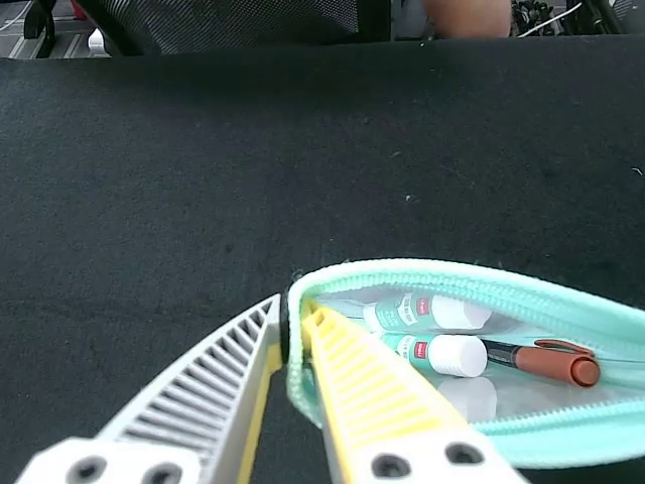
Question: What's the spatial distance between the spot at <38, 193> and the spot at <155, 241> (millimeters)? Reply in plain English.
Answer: Straight-line distance, the spot at <38, 193> to the spot at <155, 241>: 99 millimeters.

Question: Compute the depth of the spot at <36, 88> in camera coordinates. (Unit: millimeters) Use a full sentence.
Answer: Looking through the camera, the spot at <36, 88> is about 365 millimeters away.

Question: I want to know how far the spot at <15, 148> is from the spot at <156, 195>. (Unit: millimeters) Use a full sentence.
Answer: The 3D distance between the spot at <15, 148> and the spot at <156, 195> comes to 122 millimeters.

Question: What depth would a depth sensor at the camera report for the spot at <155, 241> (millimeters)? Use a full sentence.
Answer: In camera coordinates, the spot at <155, 241> has a depth of 311 millimeters.

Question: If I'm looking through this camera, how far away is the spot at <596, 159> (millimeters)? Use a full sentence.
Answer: The image puts the spot at <596, 159> at a depth of 307 millimeters.

